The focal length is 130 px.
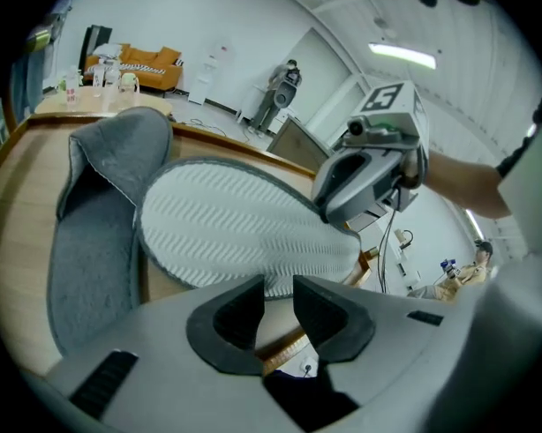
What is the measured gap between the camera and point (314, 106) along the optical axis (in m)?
2.61

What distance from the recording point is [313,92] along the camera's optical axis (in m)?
2.30

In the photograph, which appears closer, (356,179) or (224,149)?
(356,179)

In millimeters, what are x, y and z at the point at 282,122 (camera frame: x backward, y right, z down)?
(-2381, 212, -1941)

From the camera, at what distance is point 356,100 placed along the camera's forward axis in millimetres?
2502

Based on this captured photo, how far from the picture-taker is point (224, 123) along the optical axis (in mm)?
1853

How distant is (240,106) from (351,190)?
320.2cm

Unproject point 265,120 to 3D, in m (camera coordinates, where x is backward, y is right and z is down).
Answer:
(-2.122, -0.119, -1.764)

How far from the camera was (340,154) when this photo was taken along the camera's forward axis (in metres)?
0.15

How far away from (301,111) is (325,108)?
2.006ft

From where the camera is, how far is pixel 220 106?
214.3 cm

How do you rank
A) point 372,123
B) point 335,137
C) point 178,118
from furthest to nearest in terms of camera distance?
point 335,137 > point 178,118 > point 372,123

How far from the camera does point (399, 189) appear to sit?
0.383 feet

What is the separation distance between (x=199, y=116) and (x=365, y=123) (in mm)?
2289

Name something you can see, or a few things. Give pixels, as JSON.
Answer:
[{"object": "flat slipper", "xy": [97, 227]}]

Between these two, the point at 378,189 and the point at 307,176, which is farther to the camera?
the point at 307,176

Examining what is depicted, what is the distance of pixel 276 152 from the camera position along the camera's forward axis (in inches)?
23.39

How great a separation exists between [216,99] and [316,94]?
2.24 metres
